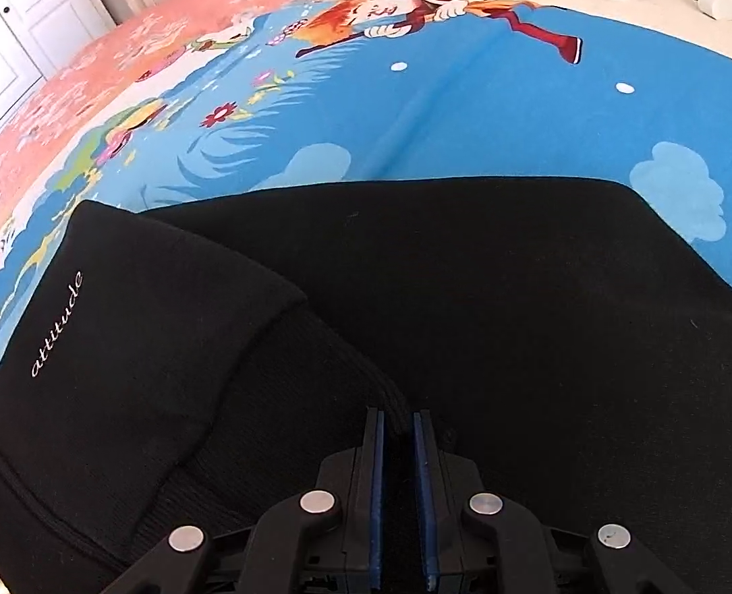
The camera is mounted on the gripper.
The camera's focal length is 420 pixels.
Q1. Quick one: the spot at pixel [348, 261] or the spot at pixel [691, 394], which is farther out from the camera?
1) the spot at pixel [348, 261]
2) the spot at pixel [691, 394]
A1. 1)

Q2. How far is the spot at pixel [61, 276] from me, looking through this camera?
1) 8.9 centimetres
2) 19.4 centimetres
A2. 2)

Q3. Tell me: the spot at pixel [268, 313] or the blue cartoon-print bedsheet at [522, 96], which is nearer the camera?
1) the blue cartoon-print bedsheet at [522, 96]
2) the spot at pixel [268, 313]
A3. 2)

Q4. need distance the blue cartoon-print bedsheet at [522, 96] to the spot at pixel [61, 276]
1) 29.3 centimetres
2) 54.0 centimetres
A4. 1)

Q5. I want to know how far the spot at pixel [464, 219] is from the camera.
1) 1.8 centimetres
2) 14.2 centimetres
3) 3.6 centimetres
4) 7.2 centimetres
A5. 2)

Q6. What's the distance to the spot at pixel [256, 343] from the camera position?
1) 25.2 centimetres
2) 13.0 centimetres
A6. 2)

